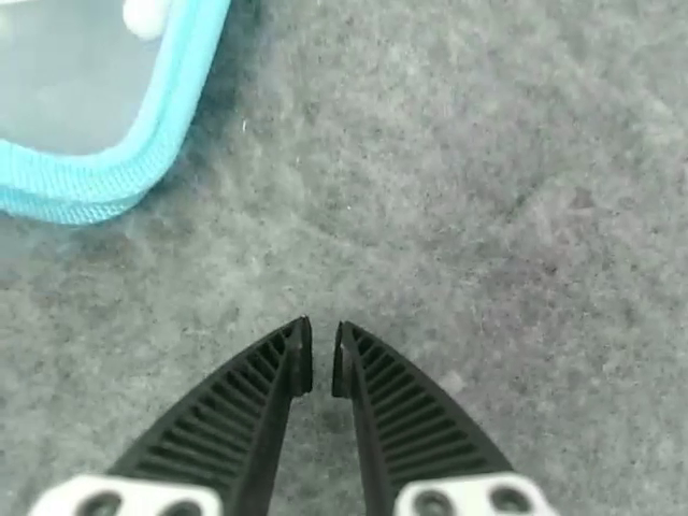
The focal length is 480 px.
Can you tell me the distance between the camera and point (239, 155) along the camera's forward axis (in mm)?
140

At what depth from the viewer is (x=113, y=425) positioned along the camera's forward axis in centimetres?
12.6

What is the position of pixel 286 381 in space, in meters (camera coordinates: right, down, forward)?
(-0.016, 0.028, 0.111)

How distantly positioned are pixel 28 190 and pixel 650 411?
0.184 m

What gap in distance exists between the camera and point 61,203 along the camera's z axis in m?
0.118

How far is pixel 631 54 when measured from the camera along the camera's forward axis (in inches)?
6.58

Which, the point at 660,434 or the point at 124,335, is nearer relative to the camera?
the point at 124,335

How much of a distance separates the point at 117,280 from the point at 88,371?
0.081ft

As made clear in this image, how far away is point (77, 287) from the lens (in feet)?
0.423

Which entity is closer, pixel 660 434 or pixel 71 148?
pixel 71 148

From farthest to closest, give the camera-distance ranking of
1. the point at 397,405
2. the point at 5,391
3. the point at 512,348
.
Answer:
the point at 512,348 > the point at 5,391 > the point at 397,405

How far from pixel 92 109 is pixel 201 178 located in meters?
0.035

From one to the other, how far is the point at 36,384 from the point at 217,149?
0.078m

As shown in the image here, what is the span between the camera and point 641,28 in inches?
6.66

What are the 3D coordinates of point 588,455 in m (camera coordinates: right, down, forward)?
(0.071, 0.060, 0.147)

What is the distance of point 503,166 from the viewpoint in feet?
0.504

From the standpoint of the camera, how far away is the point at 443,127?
15.2cm

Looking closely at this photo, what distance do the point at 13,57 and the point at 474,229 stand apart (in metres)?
0.140

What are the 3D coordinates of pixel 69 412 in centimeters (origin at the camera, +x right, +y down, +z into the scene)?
(-7.3, 4.0, 12.5)

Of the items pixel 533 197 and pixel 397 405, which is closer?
pixel 397 405

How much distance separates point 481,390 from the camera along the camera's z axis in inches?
5.66

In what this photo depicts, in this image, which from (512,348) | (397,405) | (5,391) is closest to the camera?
(397,405)

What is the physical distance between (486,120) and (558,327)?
6.9 centimetres
